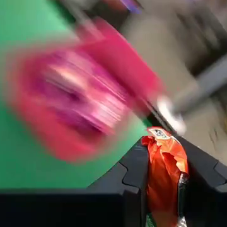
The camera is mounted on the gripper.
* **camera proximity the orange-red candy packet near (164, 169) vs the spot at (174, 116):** the orange-red candy packet near (164, 169)
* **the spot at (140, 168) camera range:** 0.070 m
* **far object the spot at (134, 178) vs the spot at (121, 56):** the spot at (121, 56)
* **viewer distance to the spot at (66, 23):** 0.382 m
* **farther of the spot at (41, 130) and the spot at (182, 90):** the spot at (182, 90)
